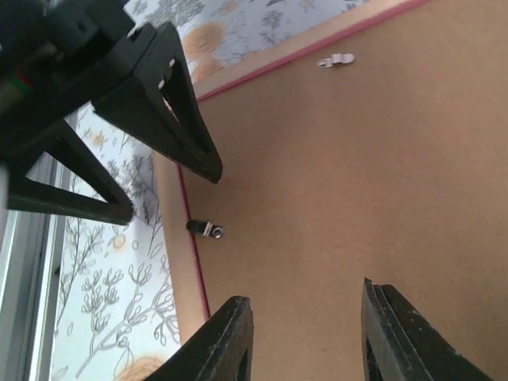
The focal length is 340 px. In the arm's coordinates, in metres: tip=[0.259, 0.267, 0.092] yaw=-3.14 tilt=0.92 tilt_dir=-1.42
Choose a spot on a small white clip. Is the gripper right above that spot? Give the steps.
Small white clip: at (339, 59)
Where the gripper would land: (336, 334)
Gap right in the picture: about 0.009 m
Gap up in the picture: about 0.167 m
Picture right, in the arm's axes = (cos(yaw), sin(yaw)) = (cos(-3.14), sin(-3.14)) = (-1.000, -0.002)
Picture up, in the arm's axes = (-sin(yaw), cos(yaw)) = (0.002, -1.000)
Move = gap right * picture right + gap up * picture up = 0.009 * (-1.000, -0.002) + 0.167 * (0.002, -1.000) = (-0.009, -0.167) m
Goal = tip + move = (0.259, 0.267) + (-0.009, -0.167) = (0.250, 0.100) m
Distance to move = sqrt((-0.009)^2 + (-0.167)^2) = 0.167 m
Lined up (within 0.02 m)? 0.167 >= 0.02, so no
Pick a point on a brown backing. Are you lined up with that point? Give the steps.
Brown backing: at (428, 175)
Where the gripper would land: (336, 334)
Gap right in the picture: about 0.051 m
Gap up in the picture: about 0.076 m
Picture right, in the arm's axes = (cos(yaw), sin(yaw)) = (cos(-3.14), sin(-3.14)) = (-1.000, -0.002)
Picture up, in the arm's axes = (-sin(yaw), cos(yaw)) = (0.002, -1.000)
Move = gap right * picture right + gap up * picture up = 0.051 * (-1.000, -0.002) + 0.076 * (0.002, -1.000) = (-0.051, -0.076) m
Goal = tip + move = (0.259, 0.267) + (-0.051, -0.076) = (0.208, 0.191) m
Distance to move = sqrt((-0.051)^2 + (-0.076)^2) = 0.092 m
Lined up (within 0.02 m)? 0.092 >= 0.02, so no
